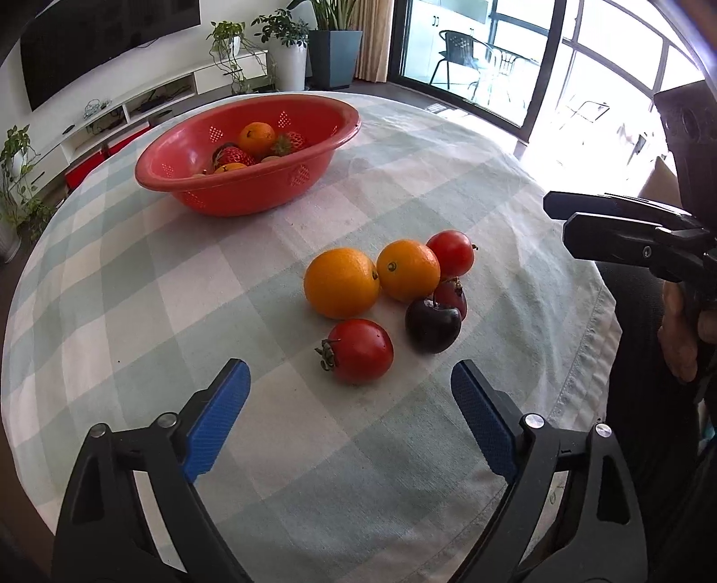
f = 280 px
Imagine the robot picked up the red bowl at pixel <168, 167> and placed it at the red tomato at pixel <357, 349>. Would it have moved the object closer to the camera or farther from the camera?
Closer
Horizontal direction for moving the red tomato at pixel <357, 349> to the red bowl at pixel <168, 167>? (left/right)
Left
To bring the red tomato at pixel <357, 349> to the green-and-white checked cloth at pixel <138, 294>, should the robot move it toward the left or the right side of the image?
Left
